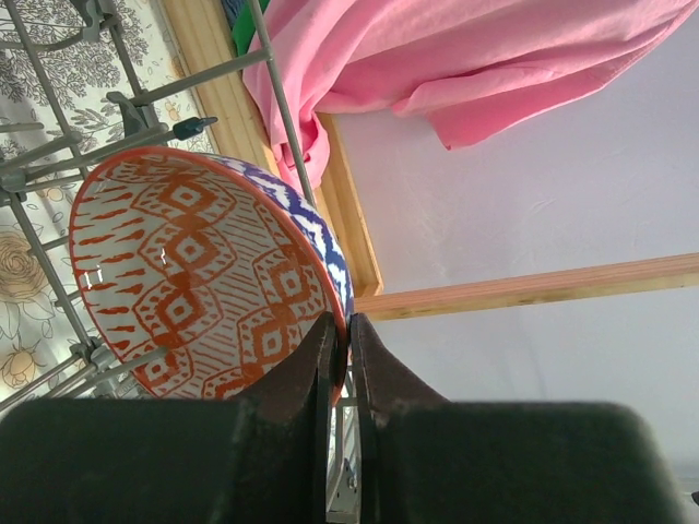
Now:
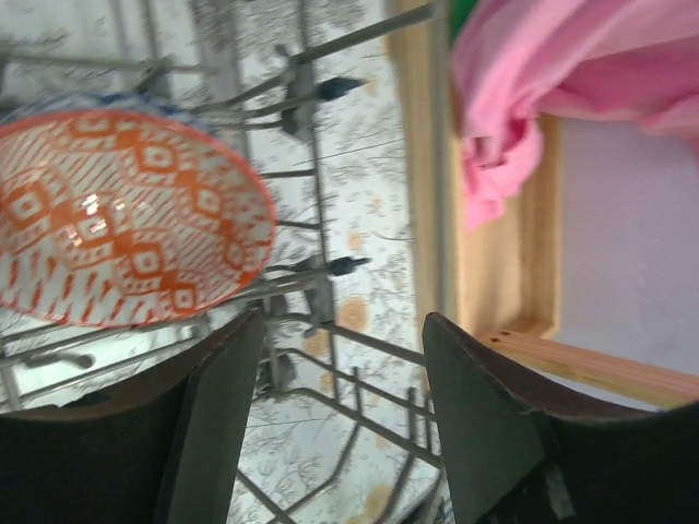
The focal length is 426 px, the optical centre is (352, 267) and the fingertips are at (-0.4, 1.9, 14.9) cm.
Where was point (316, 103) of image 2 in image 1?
[166, 139]
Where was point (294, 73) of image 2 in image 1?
[136, 116]
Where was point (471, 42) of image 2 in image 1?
[258, 63]
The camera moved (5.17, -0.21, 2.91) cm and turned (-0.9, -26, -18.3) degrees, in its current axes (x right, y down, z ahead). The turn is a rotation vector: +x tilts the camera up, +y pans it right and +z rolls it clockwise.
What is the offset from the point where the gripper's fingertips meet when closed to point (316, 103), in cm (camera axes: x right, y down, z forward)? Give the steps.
Match in image 1: (166, 139)
Lens distortion: small
Corrected for the turn = (166, 139) rotated by (0.9, 26, 18.3) degrees = (413, 121)
Shift in x = 413 - 316 = 97 px
Pixels from centre = 413 - 352 = 61 px
Depth = (focal length × move right - pixels from centre × move ahead) / shift = (426 × 5.17 - 61 × 2.91) / 97 = (2202.42 - 177.51) / 97 = 2024.91 / 97 = 20.9 cm
Right of the camera = (x - centre x) × depth / focal length = (316 - 352) × 20.9 / 426 = -1.8 cm
Down from the camera = (y - centre y) × depth / focal length = (103 - 267) × 20.9 / 426 = -8.0 cm
From the fingertips = (right, down, depth) - fingertips = (-1.8, -8.0, 20.9) - (-0.4, 1.9, 14.9) = (-1.4, -9.9, 6.0) cm
If I closed now, would that point be between the fingertips? no
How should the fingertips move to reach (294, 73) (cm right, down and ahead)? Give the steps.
Match in image 1: (136, 116)
Lens distortion: small
Corrected for the turn = (136, 116) rotated by (0.9, 26, 18.3) degrees = (395, 96)
Shift in x = 395 - 294 = 101 px
Pixels from centre = 395 - 352 = 43 px
Depth = (focal length × move right - pixels from centre × move ahead) / shift = (426 × 5.17 - 43 × 2.91) / 101 = (2202.42 - 125.13) / 101 = 2077.29 / 101 = 20.6 cm
Right of the camera = (x - centre x) × depth / focal length = (294 - 352) × 20.6 / 426 = -2.8 cm
Down from the camera = (y - centre y) × depth / focal length = (73 - 267) × 20.6 / 426 = -9.4 cm
From the fingertips = (right, down, depth) - fingertips = (-2.8, -9.4, 20.6) - (-0.4, 1.9, 14.9) = (-2.4, -11.3, 5.7) cm
If I closed now, would that point be between the fingertips? no
